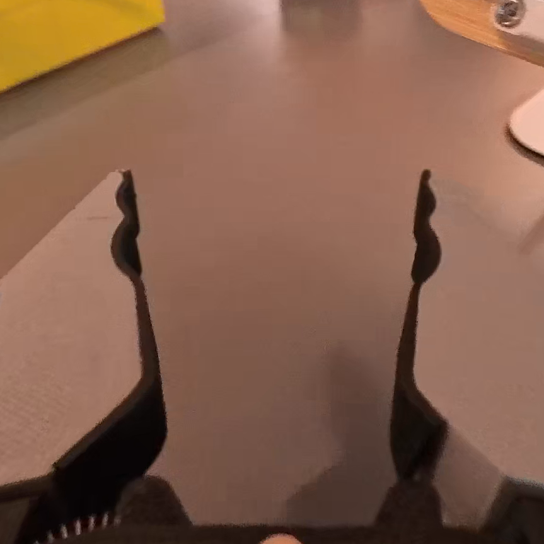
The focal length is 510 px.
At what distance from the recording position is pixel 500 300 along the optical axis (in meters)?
0.09

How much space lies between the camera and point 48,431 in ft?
0.23

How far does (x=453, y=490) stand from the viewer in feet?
0.24

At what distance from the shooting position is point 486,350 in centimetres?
8.0

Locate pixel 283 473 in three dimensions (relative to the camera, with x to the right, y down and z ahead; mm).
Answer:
(4, 67, 181)

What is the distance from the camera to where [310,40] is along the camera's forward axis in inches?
14.90

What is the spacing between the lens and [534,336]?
0.08 m

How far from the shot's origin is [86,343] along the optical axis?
8.1 cm

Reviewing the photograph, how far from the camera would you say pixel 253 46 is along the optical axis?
1.240ft

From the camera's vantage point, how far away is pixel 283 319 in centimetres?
21.9
